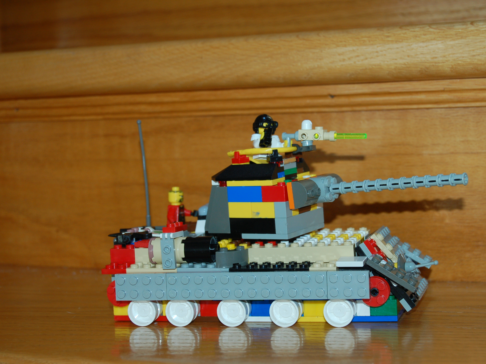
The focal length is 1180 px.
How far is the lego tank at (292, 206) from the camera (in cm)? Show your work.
Endpoints: (111, 260), (437, 260)
True size ≈ 20.1 cm
Apparent size = 437 − 111 = 326 px
Distance from the camera = focal length × true size ÷ apparent size = 1180 × 20.1 ÷ 326 = 72.8 cm
